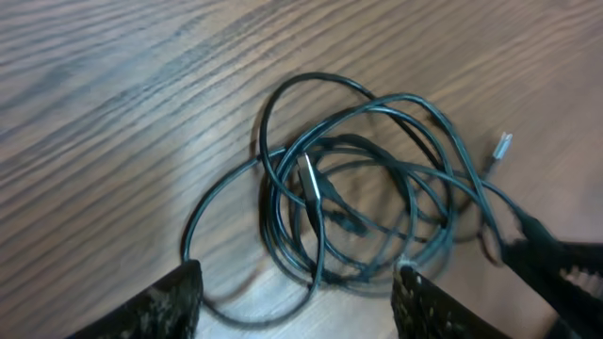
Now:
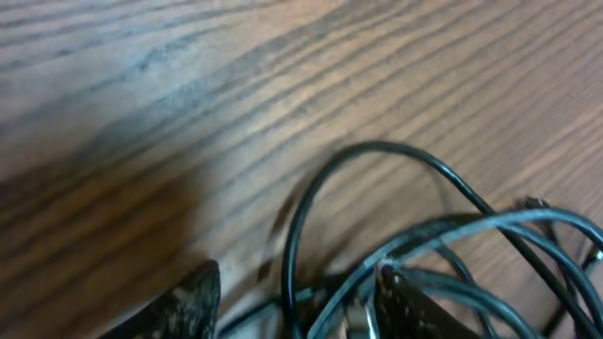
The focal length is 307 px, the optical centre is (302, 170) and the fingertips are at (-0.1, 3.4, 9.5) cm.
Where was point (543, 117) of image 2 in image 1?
[445, 58]
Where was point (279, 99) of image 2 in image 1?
[252, 49]
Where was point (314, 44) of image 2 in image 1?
[270, 15]
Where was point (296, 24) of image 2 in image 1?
[258, 4]
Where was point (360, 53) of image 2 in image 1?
[300, 19]
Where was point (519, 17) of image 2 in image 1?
out of view
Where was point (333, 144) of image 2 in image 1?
[287, 74]
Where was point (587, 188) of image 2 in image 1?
[492, 111]
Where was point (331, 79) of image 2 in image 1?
[282, 36]
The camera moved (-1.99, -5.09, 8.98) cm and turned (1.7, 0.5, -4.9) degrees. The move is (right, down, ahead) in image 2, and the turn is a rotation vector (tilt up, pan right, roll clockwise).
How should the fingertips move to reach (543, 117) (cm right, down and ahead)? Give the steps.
In image 1: (445, 58)
Lens distortion: small
Without the rotation = (445, 58) rotated by (-1.7, -0.5, 4.9) degrees = (449, 81)
Disparity in x = 449 − 543 = -94 px
Pixels from centre = 449 − 302 = 147 px
Depth = (focal length × move right − pixels from centre × move ahead) / disparity = (307 × (-1.99) − 147 × 8.98) / (-94) = (-610.93 − 1320.06) / (-94) = -1930.99 / (-94) = 20.5 cm
Right of the camera ≈ 16.3 cm
Down from the camera ≈ -3.6 cm
Offset = (right, down, depth) − fingertips = (16.3, -3.6, 20.5) − (-0.1, 3.4, 9.5) = (16.4, -7.0, 11.0) cm
Would closing now pinch that exact spot? no
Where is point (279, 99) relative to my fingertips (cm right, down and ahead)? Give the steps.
In image 1: (252, 49)
Lens distortion: small
Without the rotation = (252, 49) rotated by (-1.7, -0.5, 4.9) degrees = (260, 55)
Disparity in y = 55 − 99 = -44 px
Pixels from centre = 55 − 170 = -115 px
Depth = (focal length × move down − pixels from centre × move ahead) / disparity = (307 × (-5.09) − (-115) × 8.98) / (-44) = (-1562.63 − (-1032.7)) / (-44) = -529.93 / (-44) = 12.0 cm
Right of the camera = (x − centre x) × depth / focal length = (279 − 302) × 12.0 / 307 = -0.9 cm
Down from the camera = (y − centre y) × depth / focal length = (99 − 170) × 12.0 / 307 = -2.8 cm
Offset = (right, down, depth) − fingertips = (-0.9, -2.8, 12.0) − (-0.1, 3.4, 9.5) = (-0.8, -6.2, 2.5) cm
Would closing now pinch that exact spot? no
